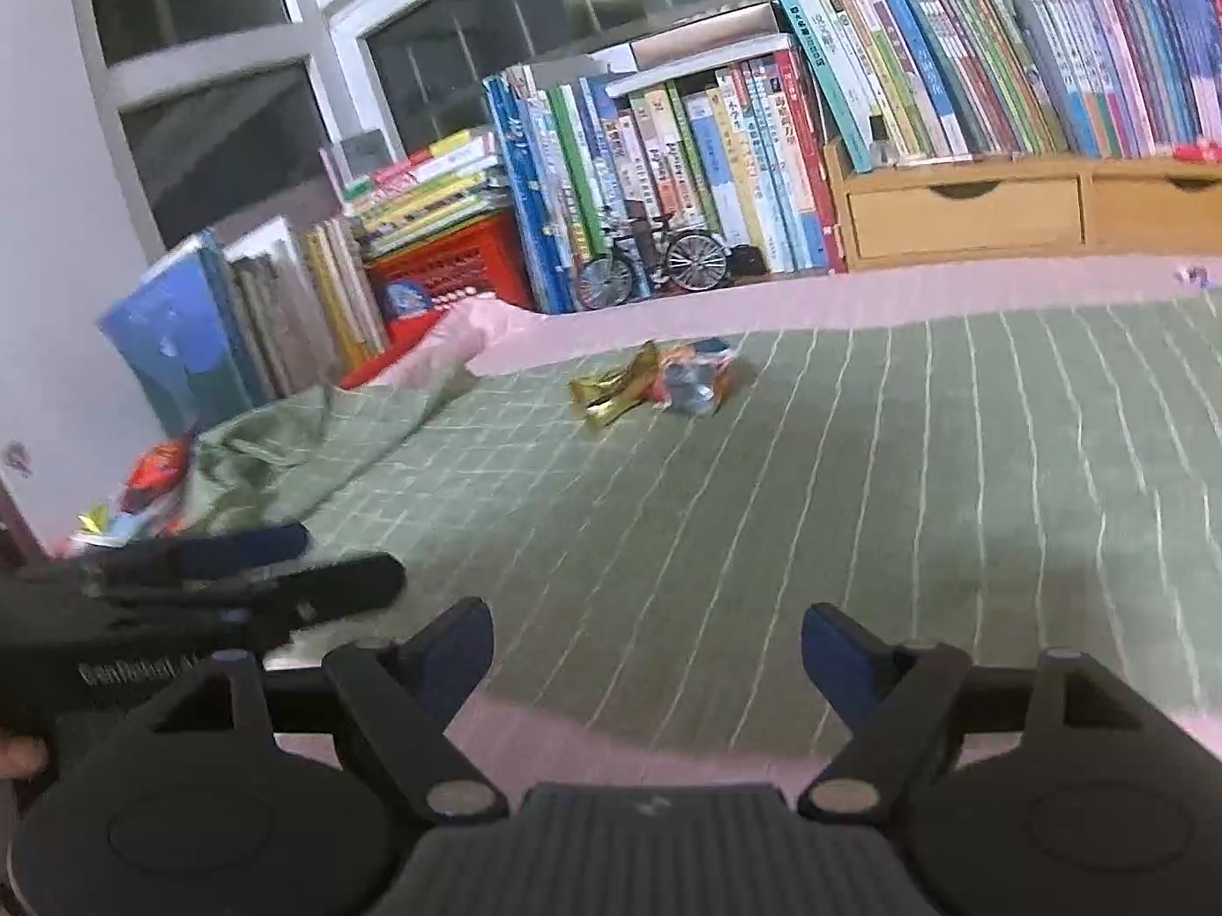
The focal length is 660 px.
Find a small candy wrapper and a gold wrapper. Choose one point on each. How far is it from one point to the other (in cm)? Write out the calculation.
Small candy wrapper: at (694, 372), depth ≈ 40.5 cm
Gold wrapper: at (600, 400), depth ≈ 44.4 cm
Difference in the image plane ≈ 6.2 cm
Depth difference = 44.4 − 40.5 = 3.9 cm
Straight-line distance = √(difference in the image plane² + depth difference²) = √(6.2² + 3.9²) = 7.3 cm
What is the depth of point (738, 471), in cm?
35.8
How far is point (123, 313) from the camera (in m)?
0.547
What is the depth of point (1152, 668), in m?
0.172
